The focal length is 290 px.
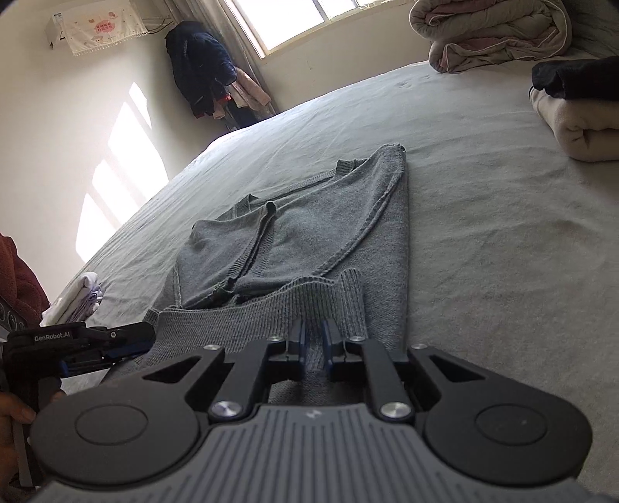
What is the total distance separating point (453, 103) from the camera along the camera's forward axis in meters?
0.401

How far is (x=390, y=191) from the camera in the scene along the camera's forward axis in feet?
0.808

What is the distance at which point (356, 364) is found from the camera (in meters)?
0.089

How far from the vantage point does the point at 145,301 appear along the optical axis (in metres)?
0.365

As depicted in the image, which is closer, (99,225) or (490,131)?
(490,131)

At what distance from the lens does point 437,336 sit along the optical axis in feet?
0.455

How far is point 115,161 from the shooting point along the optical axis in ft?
5.405

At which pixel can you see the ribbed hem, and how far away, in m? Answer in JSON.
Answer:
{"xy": [270, 309], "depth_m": 0.172}

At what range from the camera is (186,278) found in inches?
12.66

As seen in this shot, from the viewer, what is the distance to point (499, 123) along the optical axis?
277 millimetres

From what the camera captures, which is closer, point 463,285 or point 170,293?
point 463,285

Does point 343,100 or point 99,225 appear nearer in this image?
point 343,100

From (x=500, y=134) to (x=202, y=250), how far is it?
40.1 centimetres

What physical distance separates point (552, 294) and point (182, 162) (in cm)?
255.5

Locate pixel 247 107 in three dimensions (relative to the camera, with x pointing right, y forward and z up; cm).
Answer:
(-59.1, 235.2, 137.3)

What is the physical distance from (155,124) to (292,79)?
1249 mm

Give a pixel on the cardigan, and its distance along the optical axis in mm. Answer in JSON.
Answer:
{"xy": [309, 231], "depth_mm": 265}

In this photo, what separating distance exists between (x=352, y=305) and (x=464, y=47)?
83.9cm

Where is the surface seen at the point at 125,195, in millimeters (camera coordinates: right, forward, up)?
(-1342, 1735, 444)
